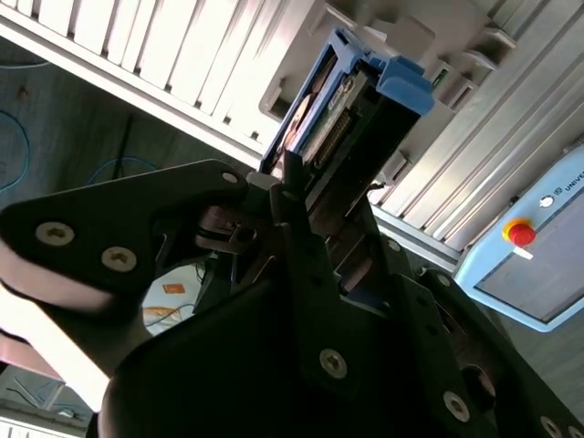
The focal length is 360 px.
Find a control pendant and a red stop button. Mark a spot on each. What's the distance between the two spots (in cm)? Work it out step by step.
Control pendant: pixel (547, 265), depth ≈ 51.8 cm
Red stop button: pixel (520, 234), depth ≈ 46.1 cm
Difference in the image plane ≈ 9.0 cm
Depth difference = 51.8 - 46.1 = 5.7 cm
Distance = sqrt(difference in the image plane^2 + depth difference^2) = sqrt(9.0^2 + 5.7^2) = 10.7 cm
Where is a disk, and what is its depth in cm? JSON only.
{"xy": [347, 119], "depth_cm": 13.6}
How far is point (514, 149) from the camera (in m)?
0.462
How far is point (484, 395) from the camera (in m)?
0.094
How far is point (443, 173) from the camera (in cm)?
48.3
